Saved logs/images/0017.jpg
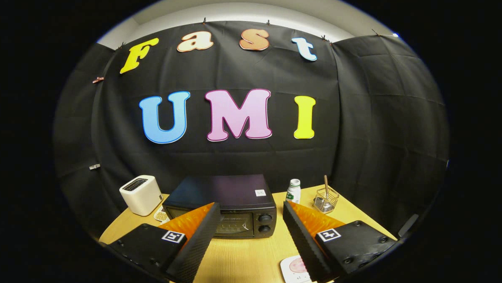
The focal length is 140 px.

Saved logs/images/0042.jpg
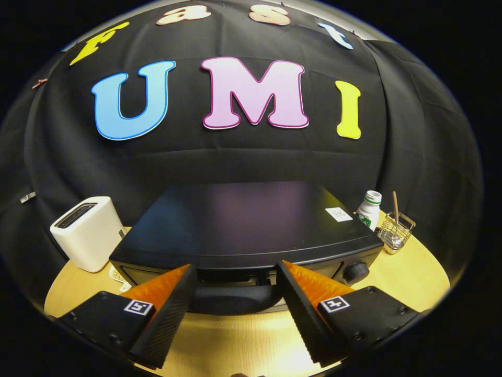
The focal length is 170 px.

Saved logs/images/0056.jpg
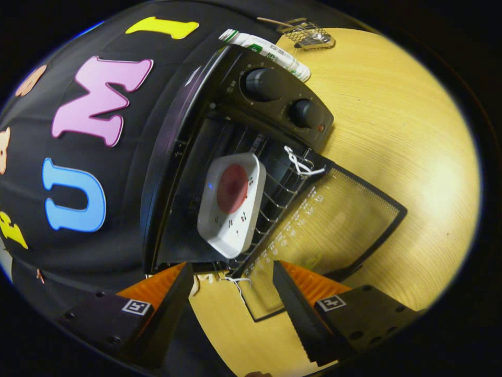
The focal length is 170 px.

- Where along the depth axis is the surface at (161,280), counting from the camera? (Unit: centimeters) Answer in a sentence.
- The camera sees the surface at (161,280) at a depth of 9.8 cm.
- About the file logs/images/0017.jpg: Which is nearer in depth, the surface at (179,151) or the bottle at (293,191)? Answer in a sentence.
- The nearer to the camera, of the surface at (179,151) and the bottle at (293,191), is the bottle at (293,191).
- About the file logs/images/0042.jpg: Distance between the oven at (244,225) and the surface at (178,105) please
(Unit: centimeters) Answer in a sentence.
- The Euclidean distance from the oven at (244,225) to the surface at (178,105) measures 48.3 cm.
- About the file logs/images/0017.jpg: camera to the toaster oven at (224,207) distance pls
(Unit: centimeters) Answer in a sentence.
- The toaster oven at (224,207) lies at roughly 30.6 cm from the camera.
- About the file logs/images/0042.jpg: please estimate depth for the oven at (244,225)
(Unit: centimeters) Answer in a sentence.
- The z-distance from the camera to the oven at (244,225) is 19.2 cm.
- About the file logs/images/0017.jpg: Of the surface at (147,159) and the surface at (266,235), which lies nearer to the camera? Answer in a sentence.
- In the depth comparison of the surface at (147,159) and the surface at (266,235), the closer one is the surface at (266,235).
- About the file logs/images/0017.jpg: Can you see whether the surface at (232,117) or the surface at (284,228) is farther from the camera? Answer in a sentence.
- Of the surface at (232,117) and the surface at (284,228), the more remote from the camera is the surface at (232,117).
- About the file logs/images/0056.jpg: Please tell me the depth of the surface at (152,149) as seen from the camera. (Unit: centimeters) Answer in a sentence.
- Looking through the camera, the surface at (152,149) is about 49.6 cm away.
